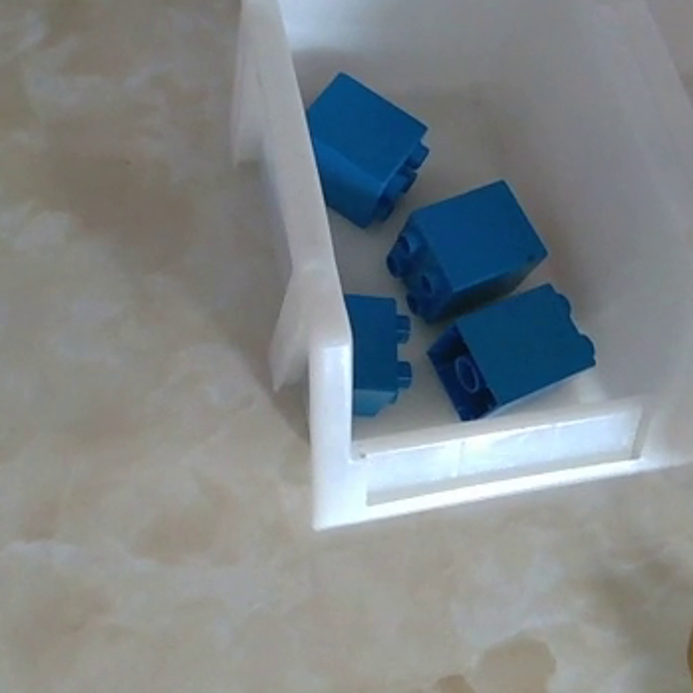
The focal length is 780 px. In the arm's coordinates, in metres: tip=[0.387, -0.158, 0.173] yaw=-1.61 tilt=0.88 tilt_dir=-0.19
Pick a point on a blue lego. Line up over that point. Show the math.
Blue lego: at (515, 346)
Spot straight below the gripper: (206, 650)
Offset right in the picture ≈ 0.090 m
Offset up in the picture ≈ 0.092 m
Picture right, in the arm's axes = (cos(yaw), sin(yaw)) = (cos(-1.61), sin(-1.61)) = (-0.039, -0.999)
Picture up, in the arm's axes = (-sin(yaw), cos(yaw)) = (0.999, -0.039)
Move = offset right × picture right + offset up × picture up = 0.090 × (-0.039, -0.999) + 0.092 × (0.999, -0.039) = (0.088, -0.093) m
New position = tip + move = (0.387, -0.158) + (0.088, -0.093) = (0.475, -0.251) m
Distance to move = √(0.088² + (-0.093)²) = 0.128 m
Lined up already (within 0.02 m)? 0.128 ≥ 0.02, so no
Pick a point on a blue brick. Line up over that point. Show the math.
Blue brick: at (465, 247)
Spot straight below the gripper: (206, 650)
Offset right in the picture ≈ 0.076 m
Offset up in the picture ≈ 0.126 m
Picture right, in the arm's axes = (cos(yaw), sin(yaw)) = (cos(-1.61), sin(-1.61)) = (-0.039, -0.999)
Picture up, in the arm's axes = (-sin(yaw), cos(yaw)) = (0.999, -0.039)
Move = offset right × picture right + offset up × picture up = 0.076 × (-0.039, -0.999) + 0.126 × (0.999, -0.039) = (0.123, -0.081) m
New position = tip + move = (0.387, -0.158) + (0.123, -0.081) = (0.510, -0.239) m
Distance to move = √(0.123² + (-0.081)²) = 0.147 m
Lined up already (within 0.02 m)? 0.147 ≥ 0.02, so no
